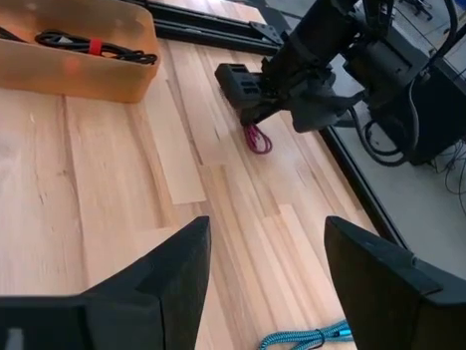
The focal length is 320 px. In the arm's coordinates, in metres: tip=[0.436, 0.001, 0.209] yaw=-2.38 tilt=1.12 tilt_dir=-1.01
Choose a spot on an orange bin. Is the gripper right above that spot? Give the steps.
Orange bin: at (30, 66)
Spot straight below the gripper: below the picture
Offset right in the picture ≈ -0.181 m
Offset up in the picture ≈ 0.244 m
Picture right, in the arm's axes = (cos(yaw), sin(yaw)) = (cos(-2.38), sin(-2.38)) = (-0.724, -0.690)
Picture up, in the arm's axes = (-sin(yaw), cos(yaw)) = (0.690, -0.724)
Move = offset right × picture right + offset up × picture up = -0.181 × (-0.724, -0.690) + 0.244 × (0.690, -0.724) = (0.299, -0.052) m
Goal = tip + move = (0.436, 0.001) + (0.299, -0.052) = (0.735, -0.051) m
Distance to move = √(0.299² + (-0.052)²) = 0.303 m
Lined up (within 0.02 m)? 0.303 ≥ 0.02, so no
